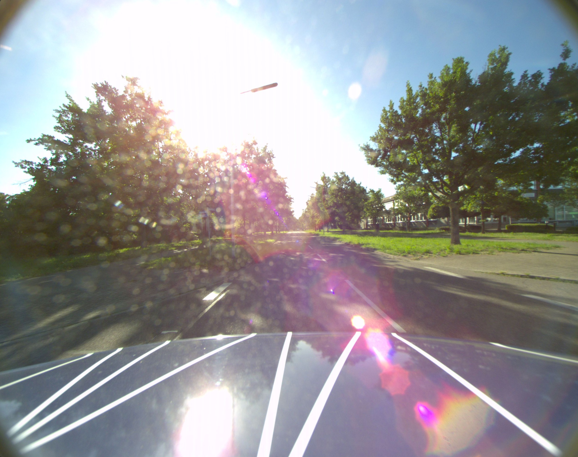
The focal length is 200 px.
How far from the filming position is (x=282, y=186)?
22756mm

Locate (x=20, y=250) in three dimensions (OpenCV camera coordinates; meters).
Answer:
(-16.26, 1.21, 12.25)

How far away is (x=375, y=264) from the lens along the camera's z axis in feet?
29.7

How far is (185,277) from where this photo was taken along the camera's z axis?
7540 mm

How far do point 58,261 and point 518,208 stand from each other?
3529cm

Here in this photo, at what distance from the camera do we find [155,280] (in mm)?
7075

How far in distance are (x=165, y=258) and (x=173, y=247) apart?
610 centimetres

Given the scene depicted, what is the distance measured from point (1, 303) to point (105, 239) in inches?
539

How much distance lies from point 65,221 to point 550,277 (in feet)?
77.2

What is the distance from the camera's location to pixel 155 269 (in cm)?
873

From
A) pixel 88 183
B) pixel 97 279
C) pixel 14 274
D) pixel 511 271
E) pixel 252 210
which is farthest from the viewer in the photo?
pixel 252 210

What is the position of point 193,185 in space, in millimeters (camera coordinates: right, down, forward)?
(-8371, -3882, 17481)

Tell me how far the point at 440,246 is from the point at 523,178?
18.6 feet

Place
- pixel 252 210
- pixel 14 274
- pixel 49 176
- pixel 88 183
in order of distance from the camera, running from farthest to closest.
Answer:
pixel 252 210 → pixel 88 183 → pixel 49 176 → pixel 14 274

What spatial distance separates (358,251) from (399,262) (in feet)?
14.6

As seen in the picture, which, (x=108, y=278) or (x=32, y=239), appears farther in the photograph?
(x=32, y=239)

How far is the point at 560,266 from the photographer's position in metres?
7.22

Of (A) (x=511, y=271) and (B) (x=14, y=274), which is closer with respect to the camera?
(A) (x=511, y=271)

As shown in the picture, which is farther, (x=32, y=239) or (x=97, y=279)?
(x=32, y=239)

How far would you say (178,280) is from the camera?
709 centimetres

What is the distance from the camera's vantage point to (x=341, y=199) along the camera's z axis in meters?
33.3

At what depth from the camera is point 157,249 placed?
1667cm

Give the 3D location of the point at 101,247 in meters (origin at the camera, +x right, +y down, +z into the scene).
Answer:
(-15.08, 1.37, 16.24)
